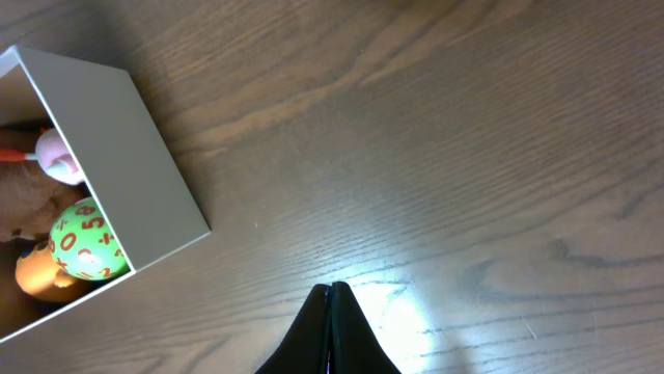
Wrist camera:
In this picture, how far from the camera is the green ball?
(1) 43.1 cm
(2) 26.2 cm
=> 2
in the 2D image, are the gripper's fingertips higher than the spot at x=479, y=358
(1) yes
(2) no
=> 1
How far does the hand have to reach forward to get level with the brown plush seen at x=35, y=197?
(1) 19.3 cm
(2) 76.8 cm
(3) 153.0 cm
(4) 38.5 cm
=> 1
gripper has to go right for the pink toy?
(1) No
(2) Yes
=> 1
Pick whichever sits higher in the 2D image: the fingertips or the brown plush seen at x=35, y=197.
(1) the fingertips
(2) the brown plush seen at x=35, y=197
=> 2
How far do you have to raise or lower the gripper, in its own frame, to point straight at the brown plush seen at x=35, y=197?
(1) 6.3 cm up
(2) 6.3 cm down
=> 2
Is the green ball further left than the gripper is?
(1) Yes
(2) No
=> 1
